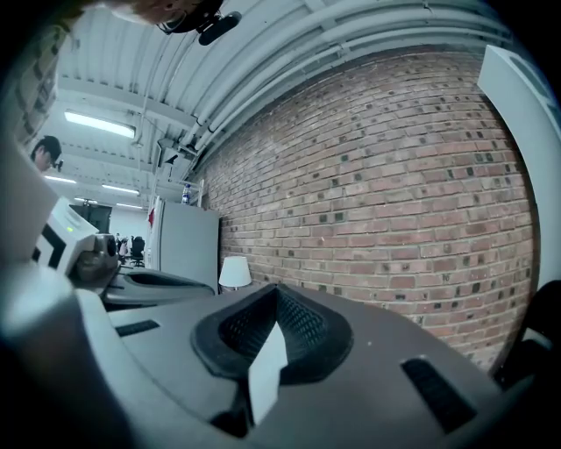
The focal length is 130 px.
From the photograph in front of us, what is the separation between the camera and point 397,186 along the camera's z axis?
439 mm

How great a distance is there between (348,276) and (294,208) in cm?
45.6

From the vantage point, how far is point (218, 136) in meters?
1.733

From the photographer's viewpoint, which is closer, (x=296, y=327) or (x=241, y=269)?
(x=296, y=327)

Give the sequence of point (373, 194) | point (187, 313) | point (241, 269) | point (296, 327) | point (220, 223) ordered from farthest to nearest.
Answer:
point (220, 223), point (241, 269), point (373, 194), point (296, 327), point (187, 313)

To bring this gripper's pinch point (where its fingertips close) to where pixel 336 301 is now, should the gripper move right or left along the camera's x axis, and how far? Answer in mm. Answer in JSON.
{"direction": "right", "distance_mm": 43}

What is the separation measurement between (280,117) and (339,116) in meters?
0.531

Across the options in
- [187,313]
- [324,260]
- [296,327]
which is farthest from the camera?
[324,260]

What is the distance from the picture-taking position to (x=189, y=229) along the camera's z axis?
0.967m

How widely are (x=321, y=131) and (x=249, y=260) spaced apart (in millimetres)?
995

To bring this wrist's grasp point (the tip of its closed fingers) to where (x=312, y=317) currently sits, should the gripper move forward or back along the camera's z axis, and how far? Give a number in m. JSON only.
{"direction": "back", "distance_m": 0.046}

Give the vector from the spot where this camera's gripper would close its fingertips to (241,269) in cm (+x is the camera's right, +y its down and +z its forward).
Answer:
(-22.1, 26.3, 68.7)

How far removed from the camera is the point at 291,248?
73.7cm

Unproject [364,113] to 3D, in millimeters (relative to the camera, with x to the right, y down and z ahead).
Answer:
(474, -581, 533)

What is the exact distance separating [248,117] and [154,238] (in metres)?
1.505

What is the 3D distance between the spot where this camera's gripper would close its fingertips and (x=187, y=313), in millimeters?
68

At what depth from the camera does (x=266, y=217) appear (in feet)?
2.933

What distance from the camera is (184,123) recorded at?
52.55 inches

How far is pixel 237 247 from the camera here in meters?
1.067

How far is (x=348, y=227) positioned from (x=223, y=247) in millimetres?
1074

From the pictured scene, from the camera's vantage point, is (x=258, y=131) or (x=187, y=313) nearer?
(x=187, y=313)

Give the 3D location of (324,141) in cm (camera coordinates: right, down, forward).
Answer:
(27.2, -44.9, 67.6)

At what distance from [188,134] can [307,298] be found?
6.830 feet

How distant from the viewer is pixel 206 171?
71.56 inches

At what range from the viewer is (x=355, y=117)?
0.566 metres

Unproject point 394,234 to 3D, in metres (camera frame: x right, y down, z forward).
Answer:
(0.472, 0.061, 0.435)

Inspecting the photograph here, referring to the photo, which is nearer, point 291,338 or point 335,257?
point 291,338
